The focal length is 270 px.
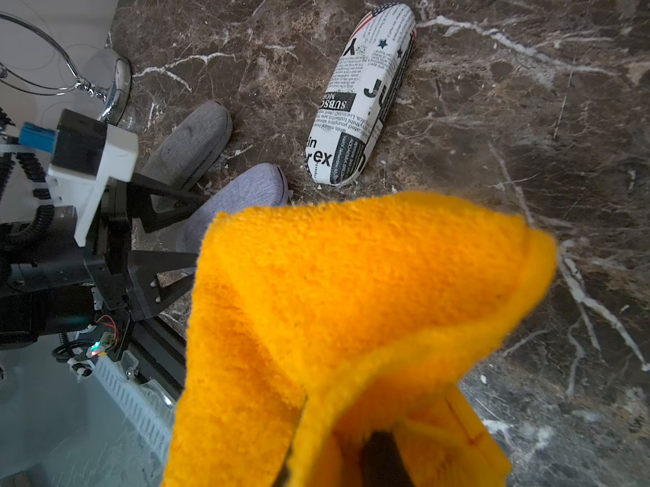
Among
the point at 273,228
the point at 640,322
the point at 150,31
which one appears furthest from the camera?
the point at 150,31

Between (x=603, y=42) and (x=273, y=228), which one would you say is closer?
(x=273, y=228)

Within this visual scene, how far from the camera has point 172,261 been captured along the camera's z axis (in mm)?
253

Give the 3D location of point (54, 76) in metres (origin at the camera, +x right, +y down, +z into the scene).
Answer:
(-0.505, -0.293, 0.544)

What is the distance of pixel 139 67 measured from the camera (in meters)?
0.481

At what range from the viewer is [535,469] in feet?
0.589

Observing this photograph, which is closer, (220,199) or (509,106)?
(509,106)

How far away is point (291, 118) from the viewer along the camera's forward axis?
0.312 meters

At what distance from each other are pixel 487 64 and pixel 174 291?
343mm

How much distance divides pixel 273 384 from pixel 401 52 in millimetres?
256

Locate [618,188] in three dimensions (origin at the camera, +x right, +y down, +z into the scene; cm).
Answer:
(20.0, -3.5, 17.2)

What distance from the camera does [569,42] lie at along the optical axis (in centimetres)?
19.4

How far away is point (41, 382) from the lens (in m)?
0.514

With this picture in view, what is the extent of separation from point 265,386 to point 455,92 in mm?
254

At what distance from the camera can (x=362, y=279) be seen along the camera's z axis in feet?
0.230

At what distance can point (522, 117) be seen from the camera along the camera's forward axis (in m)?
0.204

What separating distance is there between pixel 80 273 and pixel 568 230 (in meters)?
0.392

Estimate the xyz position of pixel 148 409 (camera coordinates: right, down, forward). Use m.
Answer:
(-0.227, 0.201, 0.370)

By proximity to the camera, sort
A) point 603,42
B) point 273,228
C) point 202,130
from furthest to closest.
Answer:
point 202,130 → point 603,42 → point 273,228

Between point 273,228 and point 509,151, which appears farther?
point 509,151

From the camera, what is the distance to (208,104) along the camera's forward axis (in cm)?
34.2

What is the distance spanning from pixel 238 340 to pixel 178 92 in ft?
1.474

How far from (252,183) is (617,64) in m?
0.314
